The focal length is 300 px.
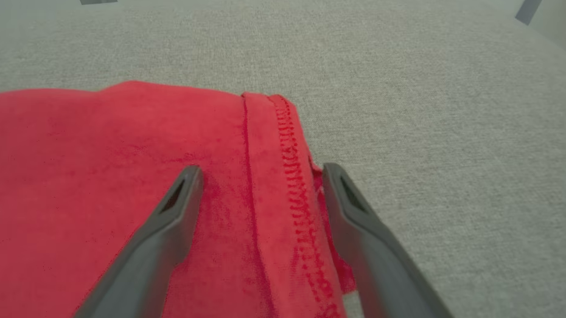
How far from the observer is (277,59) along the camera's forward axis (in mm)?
211

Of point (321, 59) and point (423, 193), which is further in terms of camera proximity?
point (321, 59)

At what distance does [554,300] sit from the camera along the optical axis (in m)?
0.123

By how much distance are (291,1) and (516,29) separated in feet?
0.690

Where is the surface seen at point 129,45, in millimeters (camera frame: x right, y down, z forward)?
(-116, -86, 214)

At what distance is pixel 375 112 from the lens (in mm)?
181

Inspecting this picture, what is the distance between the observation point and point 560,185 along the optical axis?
15.9 centimetres

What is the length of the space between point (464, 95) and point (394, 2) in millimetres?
155

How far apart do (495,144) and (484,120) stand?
0.019 metres

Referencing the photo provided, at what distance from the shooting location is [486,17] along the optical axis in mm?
299

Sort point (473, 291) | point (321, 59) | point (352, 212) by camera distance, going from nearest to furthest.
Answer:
1. point (352, 212)
2. point (473, 291)
3. point (321, 59)

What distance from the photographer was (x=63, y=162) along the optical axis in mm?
120

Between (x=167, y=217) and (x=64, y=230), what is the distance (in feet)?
0.186

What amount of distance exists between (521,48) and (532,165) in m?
0.147

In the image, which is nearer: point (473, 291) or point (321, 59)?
point (473, 291)

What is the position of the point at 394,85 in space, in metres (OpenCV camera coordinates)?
(0.071, -0.047, 0.200)

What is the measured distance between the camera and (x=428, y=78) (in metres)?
0.209

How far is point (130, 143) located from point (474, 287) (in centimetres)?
14.9

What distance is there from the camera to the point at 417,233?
0.133 meters

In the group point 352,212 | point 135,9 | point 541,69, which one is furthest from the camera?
point 135,9

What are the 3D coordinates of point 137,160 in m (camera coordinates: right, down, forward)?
(-0.061, 0.001, 0.120)

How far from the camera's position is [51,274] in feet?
0.317

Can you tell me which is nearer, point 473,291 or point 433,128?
point 473,291
